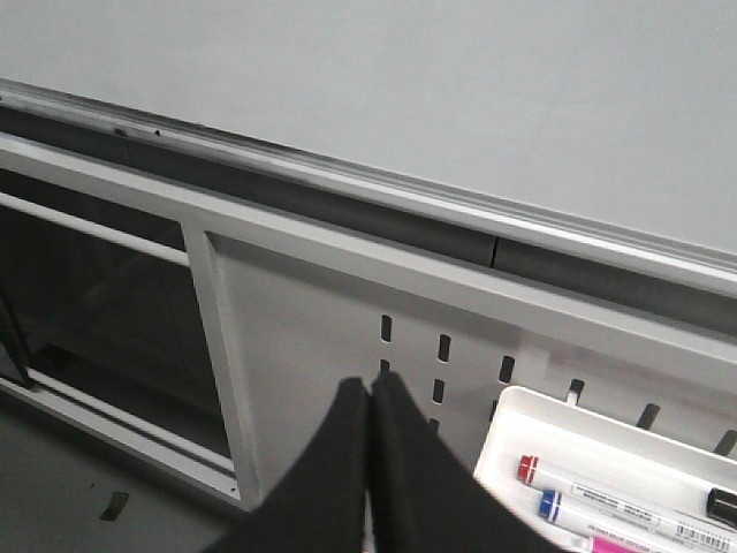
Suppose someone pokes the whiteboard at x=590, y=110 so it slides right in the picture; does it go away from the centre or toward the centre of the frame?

Away from the centre.

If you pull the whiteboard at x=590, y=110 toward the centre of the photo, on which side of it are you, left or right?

Left.

